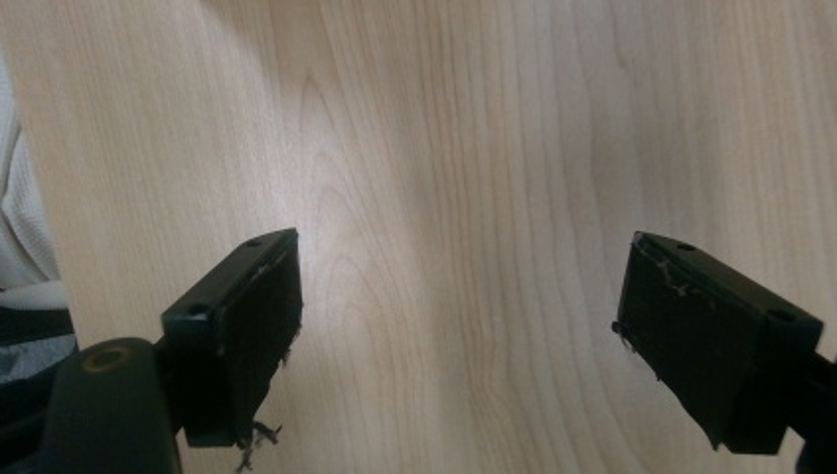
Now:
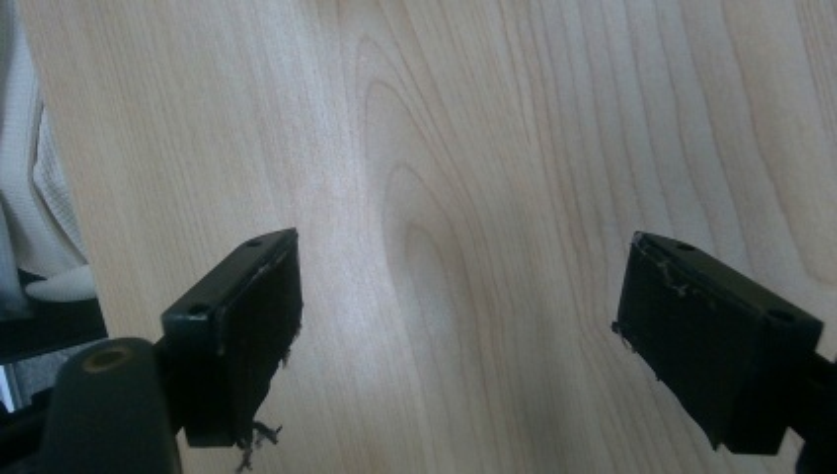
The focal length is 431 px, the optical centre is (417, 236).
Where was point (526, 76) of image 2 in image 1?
[442, 199]
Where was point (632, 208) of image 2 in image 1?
[512, 305]
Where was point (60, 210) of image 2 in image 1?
[26, 236]
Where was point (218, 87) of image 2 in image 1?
[192, 177]
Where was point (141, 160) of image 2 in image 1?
[121, 230]
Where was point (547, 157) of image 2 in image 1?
[453, 262]
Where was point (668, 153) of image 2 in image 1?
[540, 268]
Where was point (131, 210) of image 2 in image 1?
[110, 270]
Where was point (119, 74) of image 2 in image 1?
[104, 154]
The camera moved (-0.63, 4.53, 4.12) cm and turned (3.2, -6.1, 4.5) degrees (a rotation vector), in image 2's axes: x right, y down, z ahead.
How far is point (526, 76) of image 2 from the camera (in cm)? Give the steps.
In image 1: (442, 199)
Lens distortion: small
Corrected for the turn = (442, 199) rotated by (-3.2, 6.1, -4.5) degrees = (486, 219)
Disparity in y = 219 - 76 = 143 px
Pixels from centre = 219 - 236 = -17 px
Depth = (focal length · move down - pixels from centre · move ahead) / disparity = (431 · 4.53 - (-17) · 4.12) / 143 = (1952.43 - (-70.04)) / 143 = 2022.47 / 143 = 14.1 cm
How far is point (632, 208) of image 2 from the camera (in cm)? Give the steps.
In image 1: (512, 305)
Lens distortion: small
Corrected for the turn = (512, 305) rotated by (-3.2, 6.1, -4.5) degrees = (569, 323)
Disparity in y = 323 - 208 = 115 px
Pixels from centre = 323 - 236 = 87 px
Depth = (focal length · move down - pixels from centre · move ahead) / disparity = (431 · 4.53 - 87 · 4.12) / 115 = (1952.43 - 358.44) / 115 = 1593.99 / 115 = 13.9 cm
